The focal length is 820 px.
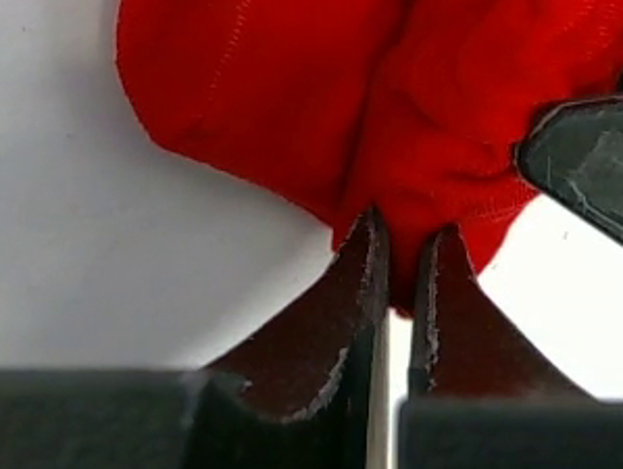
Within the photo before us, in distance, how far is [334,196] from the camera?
15.2cm

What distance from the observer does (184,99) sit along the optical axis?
0.437 ft

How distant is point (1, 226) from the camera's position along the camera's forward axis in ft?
0.430

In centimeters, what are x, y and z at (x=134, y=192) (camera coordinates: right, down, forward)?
(-2.9, -0.7, 14.2)

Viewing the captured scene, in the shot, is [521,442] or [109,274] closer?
[521,442]

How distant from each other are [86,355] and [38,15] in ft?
0.193

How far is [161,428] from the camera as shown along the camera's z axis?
3.6 centimetres

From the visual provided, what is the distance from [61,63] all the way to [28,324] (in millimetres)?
43

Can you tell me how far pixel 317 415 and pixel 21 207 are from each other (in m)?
0.084

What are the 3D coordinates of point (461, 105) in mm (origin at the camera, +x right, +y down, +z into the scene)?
(24, -21, 128)

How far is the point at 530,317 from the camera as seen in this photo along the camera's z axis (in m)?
0.232

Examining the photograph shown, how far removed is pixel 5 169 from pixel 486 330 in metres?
0.076

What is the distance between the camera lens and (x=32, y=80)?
124 millimetres

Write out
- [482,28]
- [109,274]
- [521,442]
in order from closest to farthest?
1. [521,442]
2. [482,28]
3. [109,274]

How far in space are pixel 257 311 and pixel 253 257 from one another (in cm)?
1.3

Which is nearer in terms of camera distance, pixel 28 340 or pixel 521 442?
pixel 521 442

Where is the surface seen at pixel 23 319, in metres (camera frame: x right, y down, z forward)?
(-0.045, 0.013, 0.140)

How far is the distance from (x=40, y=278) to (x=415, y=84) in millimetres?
67

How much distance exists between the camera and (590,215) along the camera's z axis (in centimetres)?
12.4

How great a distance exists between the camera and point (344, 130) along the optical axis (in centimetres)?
14.5

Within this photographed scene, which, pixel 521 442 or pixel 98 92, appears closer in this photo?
pixel 521 442

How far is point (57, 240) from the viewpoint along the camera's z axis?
0.450 feet

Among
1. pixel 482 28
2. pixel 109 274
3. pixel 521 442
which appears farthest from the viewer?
pixel 109 274
